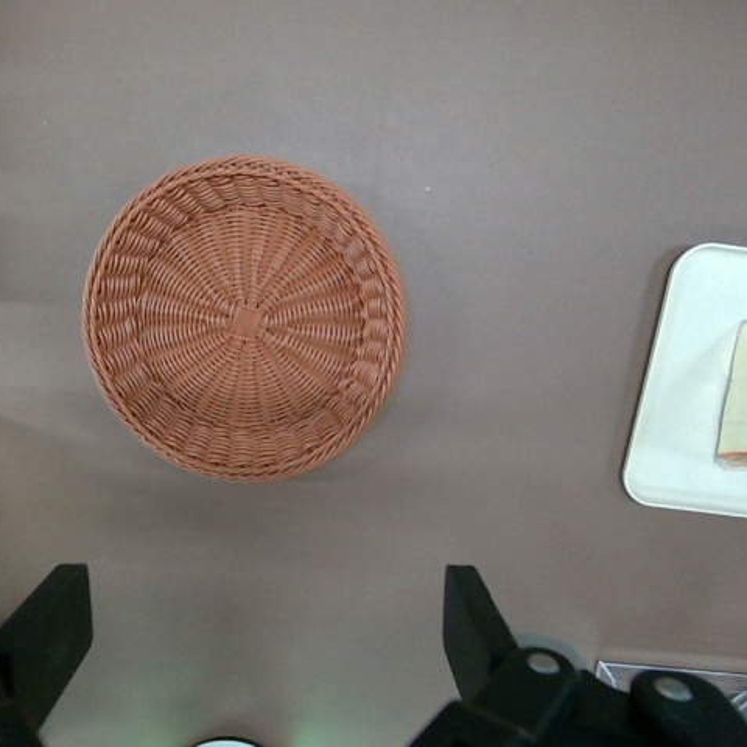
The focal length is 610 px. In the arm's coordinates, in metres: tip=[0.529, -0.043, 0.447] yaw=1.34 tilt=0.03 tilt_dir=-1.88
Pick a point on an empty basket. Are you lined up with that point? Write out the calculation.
Empty basket: at (243, 316)
Spot straight below the gripper: (317, 363)
Gap right in the picture ≈ -0.070 m
Gap up in the picture ≈ 0.045 m
Picture right, in the arm's axes = (cos(yaw), sin(yaw)) = (cos(1.34), sin(1.34)) = (0.229, 0.973)
Picture up, in the arm's axes = (-sin(yaw), cos(yaw)) = (-0.973, 0.229)
Move = gap right × picture right + gap up × picture up = -0.070 × (0.229, 0.973) + 0.045 × (-0.973, 0.229) = (-0.060, -0.058) m
New position = tip + move = (0.529, -0.043) + (-0.060, -0.058) = (0.469, -0.101) m
Length of the move = √((-0.060)² + (-0.058)²) = 0.083 m
Lined up (within 0.02 m)? 0.083 ≥ 0.02, so no
